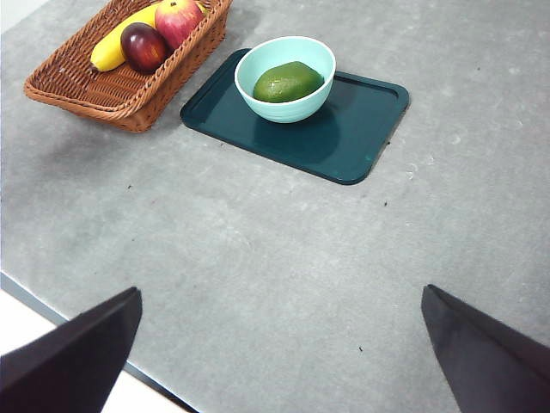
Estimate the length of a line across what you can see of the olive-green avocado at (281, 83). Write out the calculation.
Physical span ≈ 8.2 cm
Edge pixels: (254, 92), (318, 73)
Apparent span = √((318 - 254)² + (92 - 73)²) = 67 px
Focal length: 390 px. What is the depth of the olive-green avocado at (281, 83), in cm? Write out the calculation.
Depth = focal length × physical span / apparent span = 390 × 8.2 / 67 = 47.7 cm
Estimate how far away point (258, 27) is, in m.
0.619
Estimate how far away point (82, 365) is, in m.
0.092
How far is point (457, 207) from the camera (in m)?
0.395
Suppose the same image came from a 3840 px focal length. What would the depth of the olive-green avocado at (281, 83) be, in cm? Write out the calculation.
Depth = focal length × physical span / apparent span = 3840 × 8.2 / 67 = 470.0 cm
